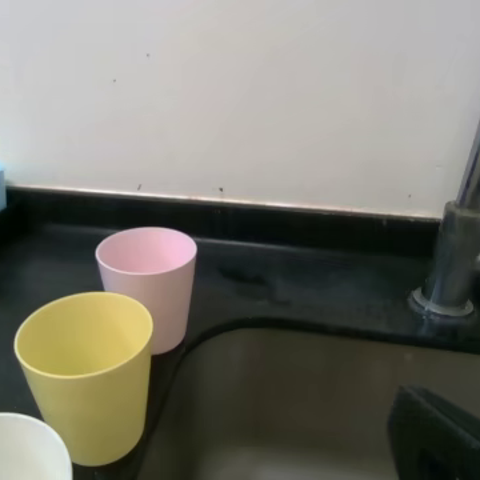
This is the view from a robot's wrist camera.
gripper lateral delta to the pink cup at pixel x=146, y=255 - left: 1.2in
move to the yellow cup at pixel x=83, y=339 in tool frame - left: 2.6in, down: 4.4in, forward: 5.9in
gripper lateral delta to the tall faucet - right: 9.3in
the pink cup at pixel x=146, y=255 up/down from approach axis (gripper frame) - down: 4.0in
